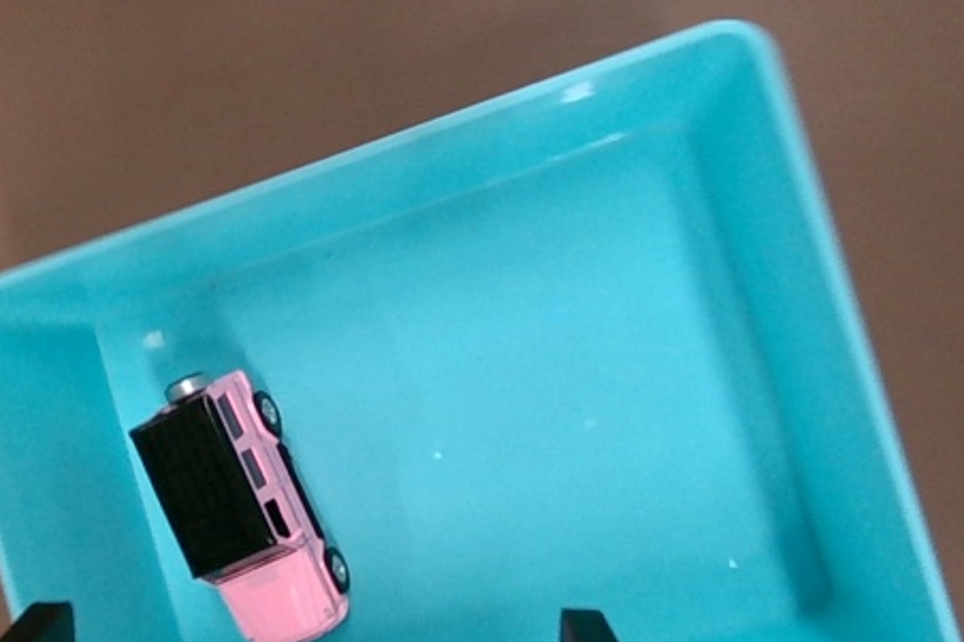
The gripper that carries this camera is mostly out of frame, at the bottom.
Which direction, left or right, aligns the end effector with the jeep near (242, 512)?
For the jeep near (242, 512), it's left.
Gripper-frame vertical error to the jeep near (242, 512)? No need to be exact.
You'd move 4cm down.
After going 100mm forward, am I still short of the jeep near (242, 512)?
Yes.
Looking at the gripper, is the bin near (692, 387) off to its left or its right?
Going by the photo, right.
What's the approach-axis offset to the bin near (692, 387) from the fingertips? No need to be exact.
Estimated 19cm.
